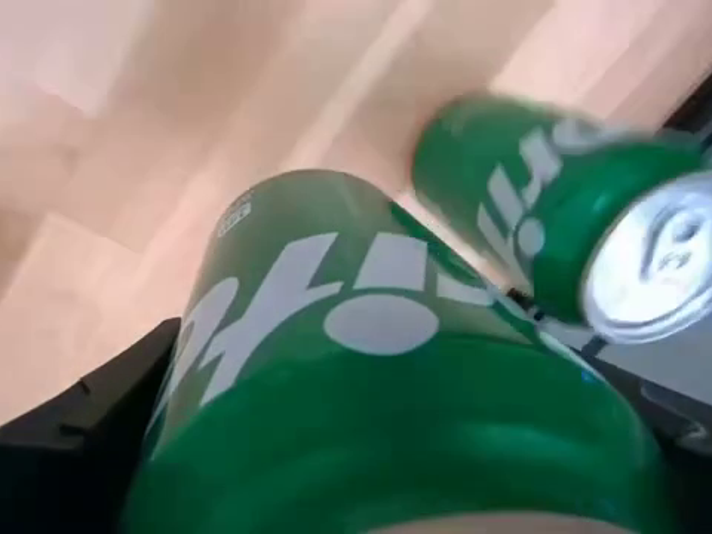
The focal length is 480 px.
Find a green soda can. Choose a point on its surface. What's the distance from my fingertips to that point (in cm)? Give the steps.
Where the fingertips would meet: at (338, 346), depth ≈ 10.9 cm
Green soda can: at (598, 208), depth ≈ 13.4 cm
Ahead = object depth − fingertip depth = 13.4 − 10.9 = 2.5 cm
Right of the fingertips ≈ 7.6 cm
Down from the fingertips ≈ -3.4 cm
Total distance = √(ahead² + right² + down²) = √(2.5² + 7.6² + (-3.4)²) = 8.7 cm
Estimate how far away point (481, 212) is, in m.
0.175
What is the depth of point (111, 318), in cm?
25.1
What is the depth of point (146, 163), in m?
0.220
